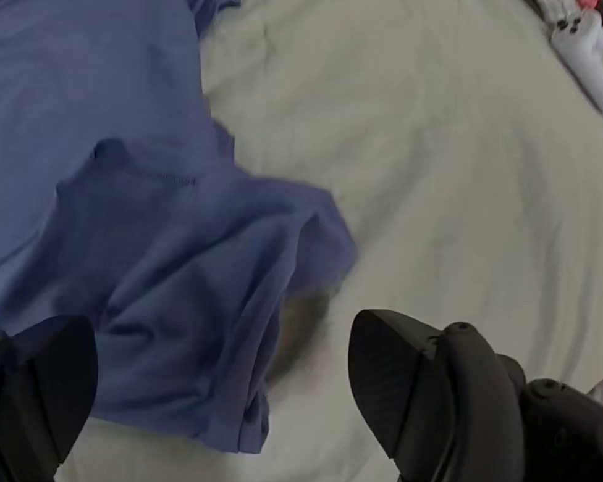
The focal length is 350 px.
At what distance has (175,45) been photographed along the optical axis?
20.2cm

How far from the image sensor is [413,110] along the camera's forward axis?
21.7 centimetres

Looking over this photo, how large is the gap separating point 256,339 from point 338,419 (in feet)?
0.172

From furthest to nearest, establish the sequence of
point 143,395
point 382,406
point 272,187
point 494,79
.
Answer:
point 494,79 > point 272,187 > point 143,395 > point 382,406

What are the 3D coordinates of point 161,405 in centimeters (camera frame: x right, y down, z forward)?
(-5.6, 7.5, 13.7)

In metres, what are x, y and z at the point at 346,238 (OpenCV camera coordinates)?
(0.022, -0.001, 0.172)

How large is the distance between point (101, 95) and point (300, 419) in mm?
226

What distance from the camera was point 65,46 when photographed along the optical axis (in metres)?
0.212

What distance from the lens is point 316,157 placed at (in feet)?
0.641

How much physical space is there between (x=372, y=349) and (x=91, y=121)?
20.4cm

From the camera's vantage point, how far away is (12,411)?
61 mm

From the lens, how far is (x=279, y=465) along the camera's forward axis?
137 mm

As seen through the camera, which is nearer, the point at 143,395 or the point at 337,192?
the point at 143,395

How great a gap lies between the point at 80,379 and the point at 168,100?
16.4 cm

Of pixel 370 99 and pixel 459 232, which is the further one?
pixel 370 99

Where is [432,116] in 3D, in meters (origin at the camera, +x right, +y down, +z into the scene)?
(0.090, -0.077, 0.216)

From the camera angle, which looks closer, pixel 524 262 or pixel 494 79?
pixel 524 262

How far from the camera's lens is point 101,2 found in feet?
0.775

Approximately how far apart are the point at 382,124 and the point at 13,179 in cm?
23.7

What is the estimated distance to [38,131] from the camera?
18.0 centimetres

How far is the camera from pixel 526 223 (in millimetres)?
192

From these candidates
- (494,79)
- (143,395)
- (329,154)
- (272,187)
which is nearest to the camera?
(143,395)

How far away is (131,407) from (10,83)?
26.1 centimetres
